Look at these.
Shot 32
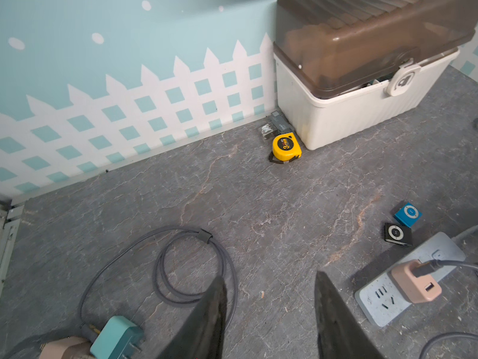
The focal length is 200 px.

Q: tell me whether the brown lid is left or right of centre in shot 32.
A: right
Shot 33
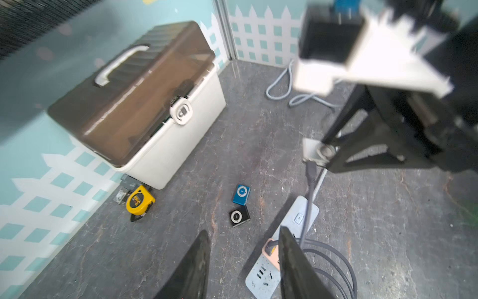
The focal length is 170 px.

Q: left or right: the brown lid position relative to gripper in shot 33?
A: left
